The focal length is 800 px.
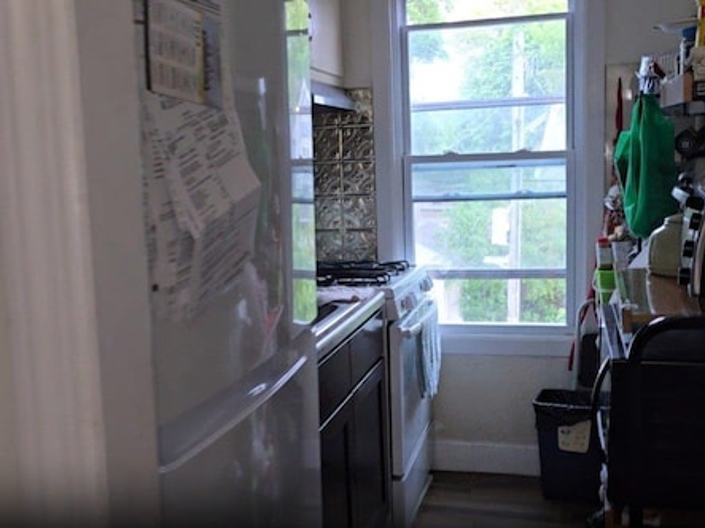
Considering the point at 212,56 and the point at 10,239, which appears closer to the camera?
the point at 10,239

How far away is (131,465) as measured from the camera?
0.80m

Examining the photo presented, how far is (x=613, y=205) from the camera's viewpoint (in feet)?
9.98

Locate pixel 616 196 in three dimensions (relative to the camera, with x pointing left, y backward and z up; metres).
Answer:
(-0.99, -3.03, 0.25)

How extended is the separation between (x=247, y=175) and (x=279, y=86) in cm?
22

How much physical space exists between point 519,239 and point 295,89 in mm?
2136

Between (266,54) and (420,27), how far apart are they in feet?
7.44

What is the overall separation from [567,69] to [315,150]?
1.07 meters

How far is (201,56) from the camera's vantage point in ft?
3.22

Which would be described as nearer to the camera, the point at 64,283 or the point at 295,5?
the point at 64,283

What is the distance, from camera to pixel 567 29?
3180 millimetres

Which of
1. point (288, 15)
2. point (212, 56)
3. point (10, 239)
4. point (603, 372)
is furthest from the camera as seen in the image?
point (603, 372)

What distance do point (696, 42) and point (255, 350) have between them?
1.34 m

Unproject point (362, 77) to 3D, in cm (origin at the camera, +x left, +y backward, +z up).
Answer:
(-4, -332, 78)

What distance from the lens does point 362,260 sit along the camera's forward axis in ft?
11.1

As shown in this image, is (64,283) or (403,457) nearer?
(64,283)

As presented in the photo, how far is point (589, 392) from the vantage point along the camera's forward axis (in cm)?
310

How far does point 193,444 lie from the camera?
95 cm

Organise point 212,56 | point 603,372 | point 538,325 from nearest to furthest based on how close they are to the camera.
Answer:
1. point 212,56
2. point 603,372
3. point 538,325

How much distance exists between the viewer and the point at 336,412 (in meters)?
2.11

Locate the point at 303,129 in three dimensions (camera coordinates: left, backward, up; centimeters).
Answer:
(9, -145, 24)

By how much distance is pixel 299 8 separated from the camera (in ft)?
4.60

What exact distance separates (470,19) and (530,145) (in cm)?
57
